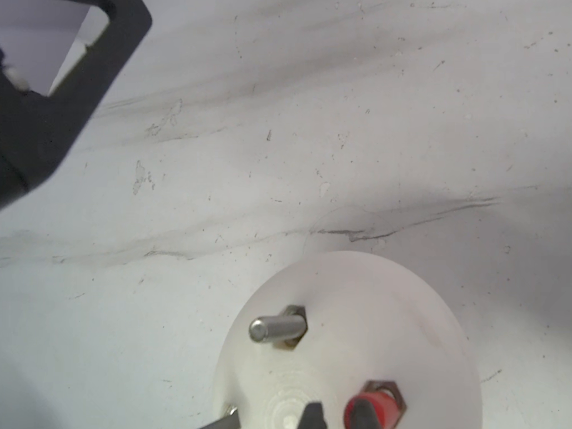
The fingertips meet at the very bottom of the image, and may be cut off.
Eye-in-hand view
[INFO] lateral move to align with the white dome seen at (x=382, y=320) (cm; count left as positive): -1.7
